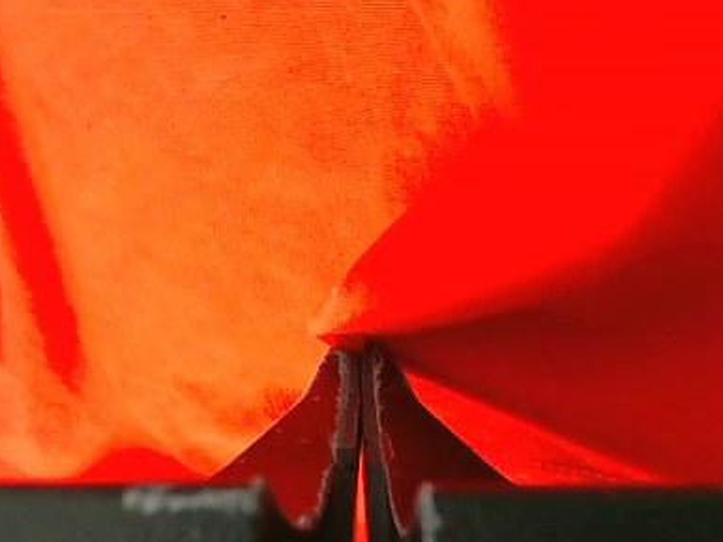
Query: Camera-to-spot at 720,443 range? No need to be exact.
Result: 130 millimetres.
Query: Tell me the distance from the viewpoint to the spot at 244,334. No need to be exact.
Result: The depth is 225 millimetres.
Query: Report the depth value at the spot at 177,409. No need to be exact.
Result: It's about 276 millimetres away.
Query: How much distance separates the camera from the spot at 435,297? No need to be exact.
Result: 144 millimetres.
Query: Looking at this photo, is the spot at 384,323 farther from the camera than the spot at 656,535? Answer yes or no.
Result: Yes.
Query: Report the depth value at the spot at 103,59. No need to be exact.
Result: That's 209 millimetres.
